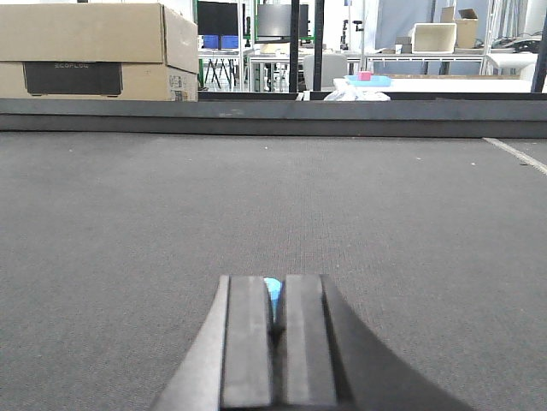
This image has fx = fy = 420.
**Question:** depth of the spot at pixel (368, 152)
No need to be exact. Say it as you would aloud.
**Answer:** Eighty-four centimetres

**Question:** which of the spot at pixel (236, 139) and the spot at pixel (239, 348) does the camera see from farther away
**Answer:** The spot at pixel (236, 139)

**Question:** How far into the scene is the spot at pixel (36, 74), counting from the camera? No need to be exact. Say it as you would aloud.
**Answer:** One hundred centimetres

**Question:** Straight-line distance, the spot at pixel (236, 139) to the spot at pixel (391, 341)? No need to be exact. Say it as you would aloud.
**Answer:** Sixty-eight centimetres

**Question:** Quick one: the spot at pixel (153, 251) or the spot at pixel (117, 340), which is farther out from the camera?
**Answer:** The spot at pixel (153, 251)

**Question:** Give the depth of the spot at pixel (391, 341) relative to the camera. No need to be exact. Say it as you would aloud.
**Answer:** Thirty-three centimetres

